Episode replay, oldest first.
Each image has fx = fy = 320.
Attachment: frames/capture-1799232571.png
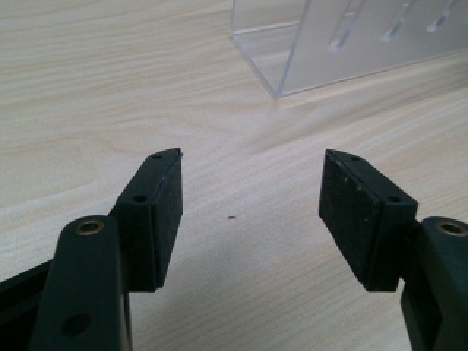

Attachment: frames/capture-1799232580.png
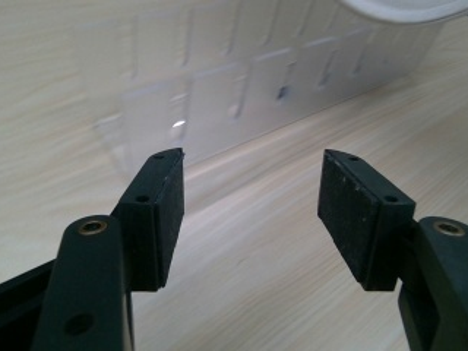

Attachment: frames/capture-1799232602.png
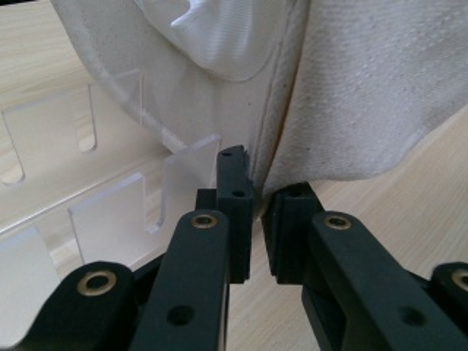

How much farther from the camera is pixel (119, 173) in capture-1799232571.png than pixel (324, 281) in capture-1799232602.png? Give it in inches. 2.7 in.
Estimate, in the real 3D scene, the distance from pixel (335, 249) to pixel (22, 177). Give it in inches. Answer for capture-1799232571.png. 5.5 in.
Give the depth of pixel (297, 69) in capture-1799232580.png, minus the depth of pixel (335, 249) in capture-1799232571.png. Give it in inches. 2.5 in.
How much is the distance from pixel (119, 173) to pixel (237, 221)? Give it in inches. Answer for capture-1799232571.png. 2.3 in.
